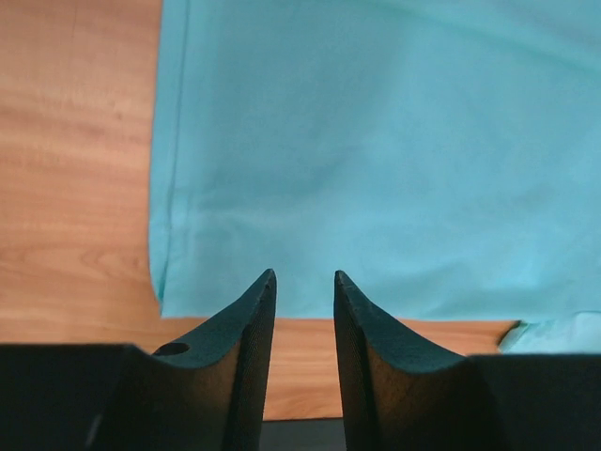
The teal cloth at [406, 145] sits 139mm from the gripper's fingertips.
